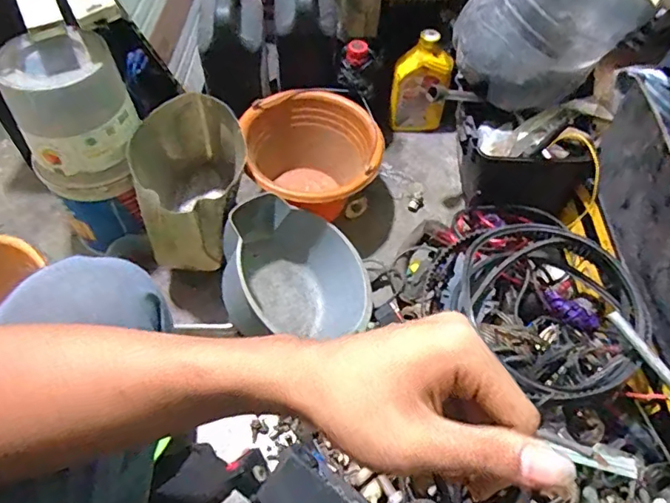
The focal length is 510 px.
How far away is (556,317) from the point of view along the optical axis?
2.577ft

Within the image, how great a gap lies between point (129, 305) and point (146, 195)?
364mm

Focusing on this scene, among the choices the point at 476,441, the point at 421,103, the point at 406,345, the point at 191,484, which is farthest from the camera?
the point at 421,103

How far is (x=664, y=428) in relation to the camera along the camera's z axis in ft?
2.451

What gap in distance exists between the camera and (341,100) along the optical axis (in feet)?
3.078

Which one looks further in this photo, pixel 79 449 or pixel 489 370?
pixel 79 449

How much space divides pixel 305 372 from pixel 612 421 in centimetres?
64.5

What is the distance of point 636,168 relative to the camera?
0.737 meters

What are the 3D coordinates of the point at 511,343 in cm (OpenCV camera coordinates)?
(24.2, 12.6, 70.2)

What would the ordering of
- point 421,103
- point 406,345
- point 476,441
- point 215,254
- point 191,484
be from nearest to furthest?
point 476,441 < point 406,345 < point 191,484 < point 215,254 < point 421,103

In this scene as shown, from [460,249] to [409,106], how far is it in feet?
1.358

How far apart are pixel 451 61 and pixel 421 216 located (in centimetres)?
31.3

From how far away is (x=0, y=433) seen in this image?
0.272 m

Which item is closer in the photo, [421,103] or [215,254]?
[215,254]

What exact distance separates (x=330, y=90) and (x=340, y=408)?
30.66 inches

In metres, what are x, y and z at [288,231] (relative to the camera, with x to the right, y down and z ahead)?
(-0.078, -0.034, 0.849)

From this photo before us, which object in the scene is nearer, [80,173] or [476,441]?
[476,441]

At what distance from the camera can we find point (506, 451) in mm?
213

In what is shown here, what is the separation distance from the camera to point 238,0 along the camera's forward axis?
0.882 meters

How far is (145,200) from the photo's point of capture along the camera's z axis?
716 mm

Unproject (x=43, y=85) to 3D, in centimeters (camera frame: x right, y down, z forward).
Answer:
(-36.7, -20.9, 63.9)

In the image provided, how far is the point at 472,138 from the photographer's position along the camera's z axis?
0.847 meters

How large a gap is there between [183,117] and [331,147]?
0.304m
